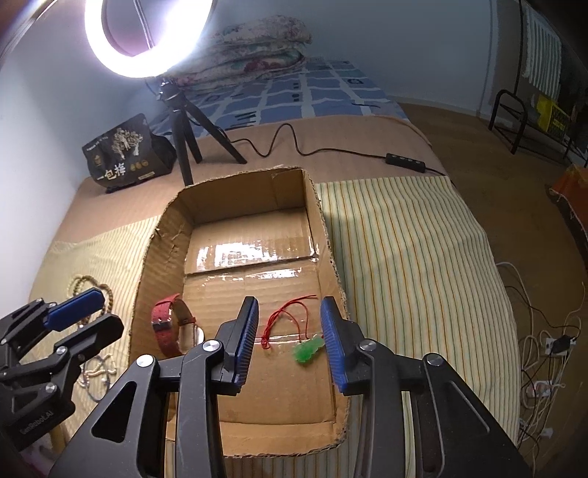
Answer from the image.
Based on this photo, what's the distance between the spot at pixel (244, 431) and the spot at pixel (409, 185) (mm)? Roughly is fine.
About 350mm, straight-line.

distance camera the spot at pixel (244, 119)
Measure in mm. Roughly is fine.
That's 542mm.

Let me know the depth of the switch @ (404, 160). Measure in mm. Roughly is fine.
Its depth is about 316mm.

